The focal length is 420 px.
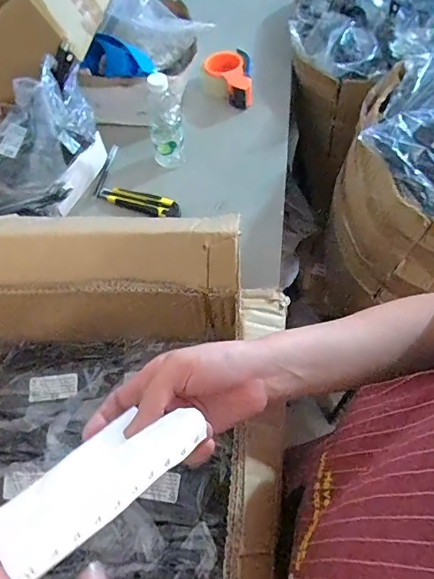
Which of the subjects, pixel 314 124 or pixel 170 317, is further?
pixel 314 124

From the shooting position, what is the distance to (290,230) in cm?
122.8

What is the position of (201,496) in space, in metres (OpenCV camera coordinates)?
(-0.017, 0.223, 0.457)

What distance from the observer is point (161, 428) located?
0.271m

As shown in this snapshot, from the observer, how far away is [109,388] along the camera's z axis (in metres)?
0.522

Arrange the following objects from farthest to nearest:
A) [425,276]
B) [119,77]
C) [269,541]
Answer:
[119,77], [425,276], [269,541]

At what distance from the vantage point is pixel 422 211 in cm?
57.2

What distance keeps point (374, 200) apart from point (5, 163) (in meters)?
0.594

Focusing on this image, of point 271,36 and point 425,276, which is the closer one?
point 425,276

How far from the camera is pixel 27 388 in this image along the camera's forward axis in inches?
20.96

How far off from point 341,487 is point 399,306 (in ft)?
0.607

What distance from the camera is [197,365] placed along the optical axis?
31.8 cm

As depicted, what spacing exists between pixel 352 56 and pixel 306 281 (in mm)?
701

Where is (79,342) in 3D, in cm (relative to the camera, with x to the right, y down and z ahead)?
(-19.0, 7.3, 58.5)

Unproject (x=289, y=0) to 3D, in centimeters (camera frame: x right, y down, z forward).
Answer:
(18.1, -72.4, 106.2)

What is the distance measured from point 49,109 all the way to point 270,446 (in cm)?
57.4

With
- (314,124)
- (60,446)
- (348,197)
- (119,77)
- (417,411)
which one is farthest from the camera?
(314,124)

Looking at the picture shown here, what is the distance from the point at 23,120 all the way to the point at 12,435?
514mm

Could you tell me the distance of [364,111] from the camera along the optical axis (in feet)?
2.348

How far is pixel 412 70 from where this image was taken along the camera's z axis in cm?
71.0

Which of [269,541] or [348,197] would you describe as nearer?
[269,541]

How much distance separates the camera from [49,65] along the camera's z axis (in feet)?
2.255

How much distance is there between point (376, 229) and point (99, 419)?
490 millimetres
